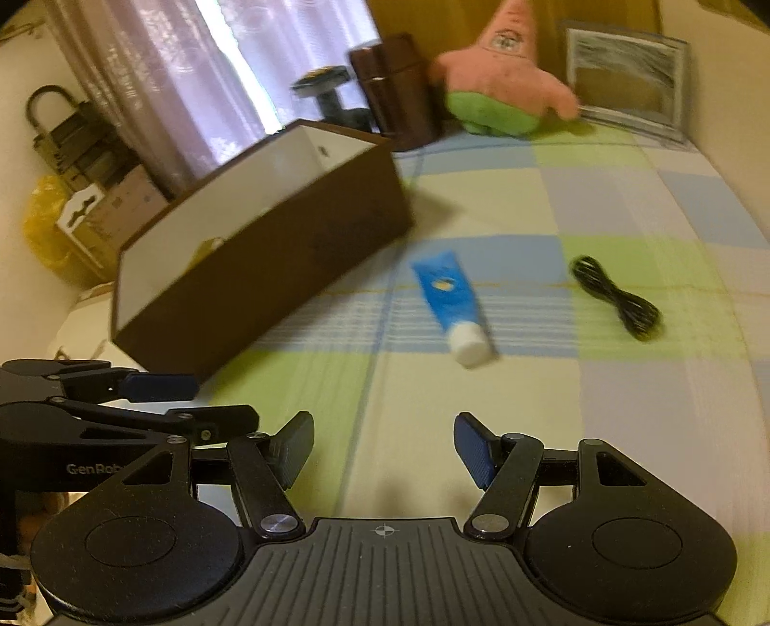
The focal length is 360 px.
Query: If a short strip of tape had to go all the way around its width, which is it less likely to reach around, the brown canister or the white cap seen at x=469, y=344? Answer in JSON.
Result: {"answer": "the brown canister"}
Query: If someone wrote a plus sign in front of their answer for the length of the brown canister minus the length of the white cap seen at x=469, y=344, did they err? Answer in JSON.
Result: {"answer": "no"}
